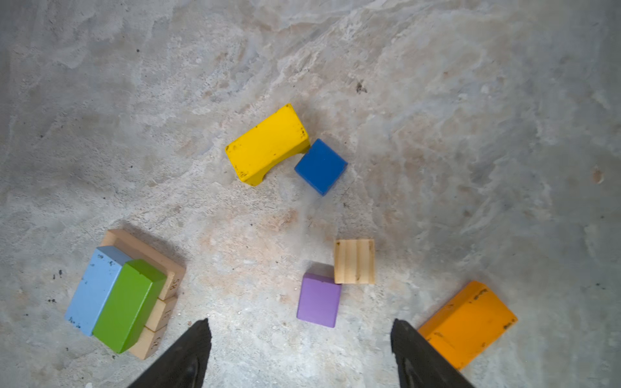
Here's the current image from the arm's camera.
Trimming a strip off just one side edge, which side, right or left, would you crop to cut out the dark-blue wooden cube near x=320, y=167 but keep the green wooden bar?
right
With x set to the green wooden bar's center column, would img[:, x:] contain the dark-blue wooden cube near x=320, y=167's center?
yes
